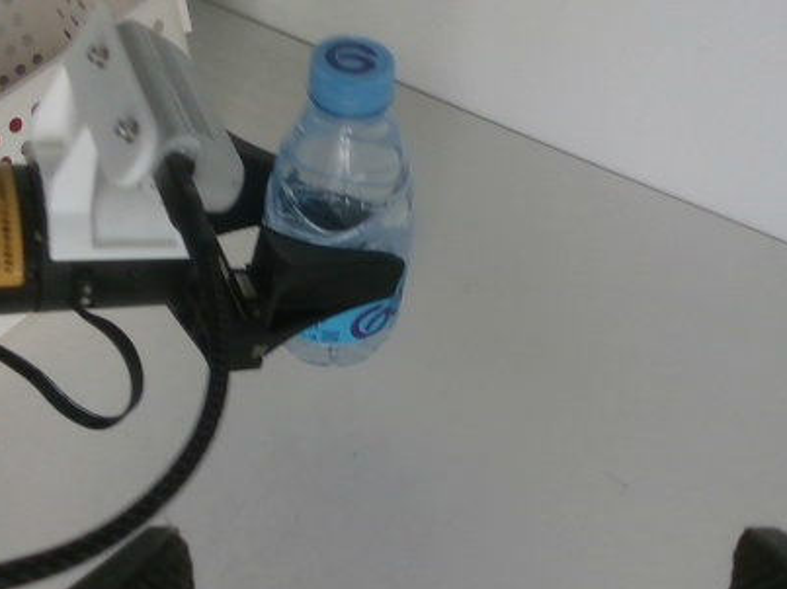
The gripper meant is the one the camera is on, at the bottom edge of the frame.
depth to the blue cap: 31.4 cm.
Hand cam up/down from the tool axis for the bottle: Up.
Up/down to aim the gripper at the blue cap (camera frame): Up.
the blue cap side relative to gripper (left/right): Left.
lateral correction for the bottle: 3.5 cm left.
depth at the bottle: 32.4 cm.
